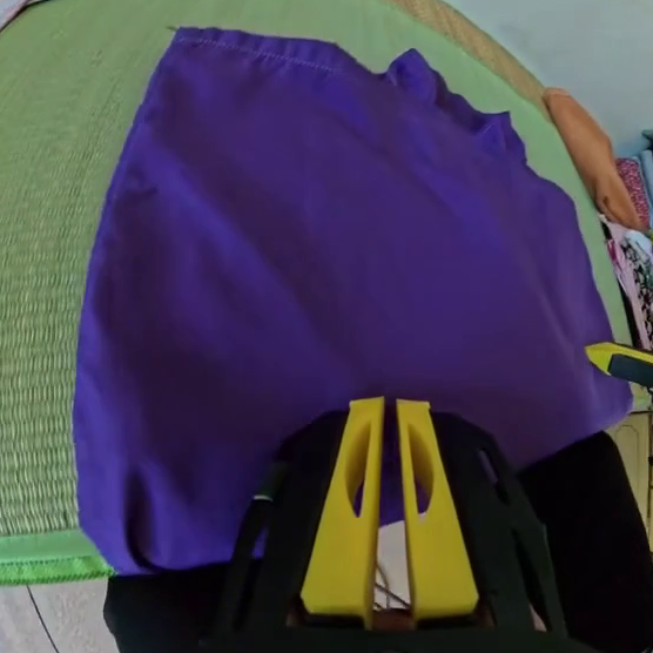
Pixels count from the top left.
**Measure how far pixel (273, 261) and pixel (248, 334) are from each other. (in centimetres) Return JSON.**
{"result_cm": 6.7}

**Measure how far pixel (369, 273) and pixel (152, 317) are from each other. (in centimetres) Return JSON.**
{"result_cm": 19.3}

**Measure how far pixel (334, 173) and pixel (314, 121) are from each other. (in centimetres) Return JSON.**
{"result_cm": 7.9}

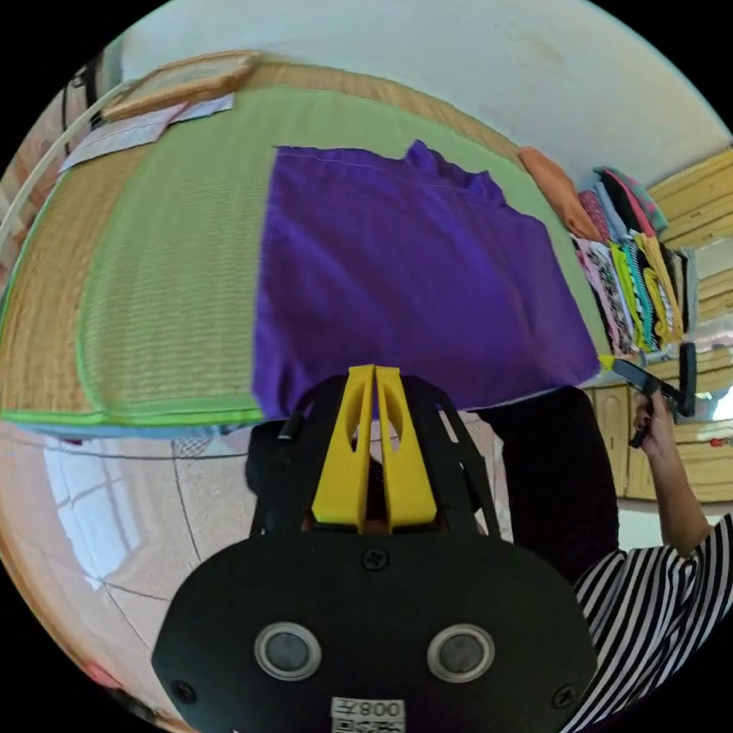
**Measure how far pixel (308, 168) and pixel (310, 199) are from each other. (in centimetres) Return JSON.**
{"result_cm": 9.6}

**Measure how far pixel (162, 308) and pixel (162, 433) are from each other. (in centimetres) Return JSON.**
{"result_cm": 19.7}

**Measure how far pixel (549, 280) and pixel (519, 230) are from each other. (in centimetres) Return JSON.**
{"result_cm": 17.7}

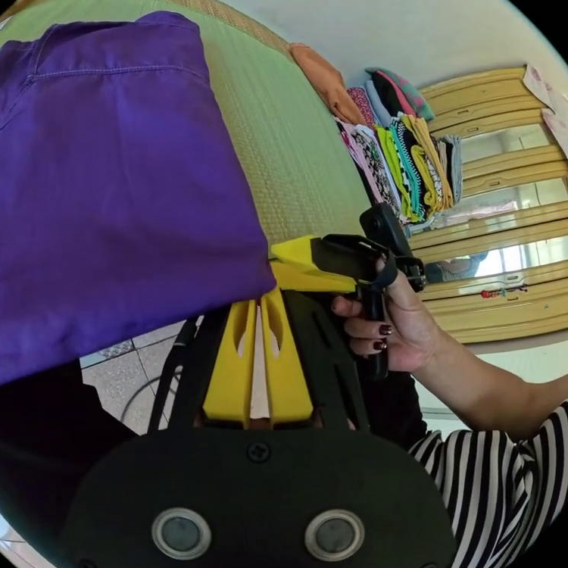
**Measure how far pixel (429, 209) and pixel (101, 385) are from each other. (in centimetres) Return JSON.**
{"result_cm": 182.4}

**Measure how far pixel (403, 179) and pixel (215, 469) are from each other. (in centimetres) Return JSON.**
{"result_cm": 127.3}

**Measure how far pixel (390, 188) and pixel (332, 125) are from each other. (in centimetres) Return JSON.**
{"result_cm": 43.5}

